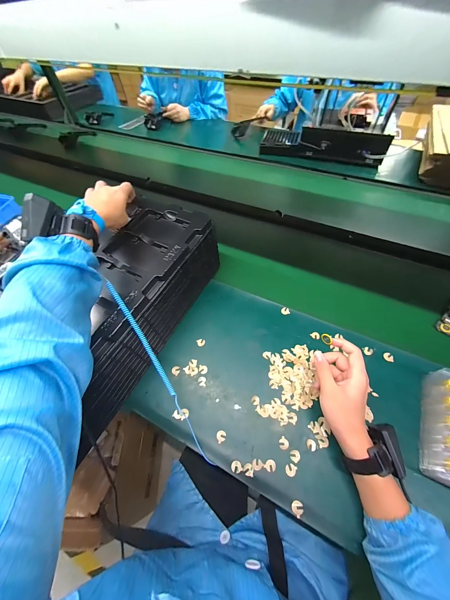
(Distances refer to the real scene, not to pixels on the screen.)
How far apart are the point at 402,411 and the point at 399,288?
429 millimetres

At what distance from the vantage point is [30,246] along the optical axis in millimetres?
314

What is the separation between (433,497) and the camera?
35.8 centimetres

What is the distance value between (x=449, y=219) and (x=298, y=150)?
1.955 ft

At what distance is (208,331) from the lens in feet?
1.756

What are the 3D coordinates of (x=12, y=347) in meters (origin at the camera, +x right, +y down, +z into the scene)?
(-0.217, 0.049, 0.230)

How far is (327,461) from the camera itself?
392mm

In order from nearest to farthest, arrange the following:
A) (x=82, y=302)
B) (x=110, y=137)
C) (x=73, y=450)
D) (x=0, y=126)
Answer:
(x=73, y=450)
(x=82, y=302)
(x=110, y=137)
(x=0, y=126)

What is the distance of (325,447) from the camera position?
1.323 feet

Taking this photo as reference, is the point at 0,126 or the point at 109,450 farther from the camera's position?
the point at 0,126

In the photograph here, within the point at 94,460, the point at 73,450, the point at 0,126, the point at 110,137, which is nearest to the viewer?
the point at 73,450

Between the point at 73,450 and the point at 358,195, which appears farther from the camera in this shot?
the point at 358,195

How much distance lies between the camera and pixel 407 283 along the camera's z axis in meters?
0.699

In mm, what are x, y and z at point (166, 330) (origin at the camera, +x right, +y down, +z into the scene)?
(-134, 69, 517)

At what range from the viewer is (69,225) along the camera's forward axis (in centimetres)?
36.0

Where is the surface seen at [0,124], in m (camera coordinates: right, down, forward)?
(-1.381, -1.078, 1.387)

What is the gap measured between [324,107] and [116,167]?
3.486ft

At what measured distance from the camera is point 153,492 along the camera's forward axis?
855 millimetres

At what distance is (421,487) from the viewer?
36.5 cm

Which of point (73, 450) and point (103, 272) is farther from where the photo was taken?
point (103, 272)

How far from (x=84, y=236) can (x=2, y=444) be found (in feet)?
0.947

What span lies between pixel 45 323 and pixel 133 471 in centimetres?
73.0

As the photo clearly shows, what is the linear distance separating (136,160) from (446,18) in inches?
50.69
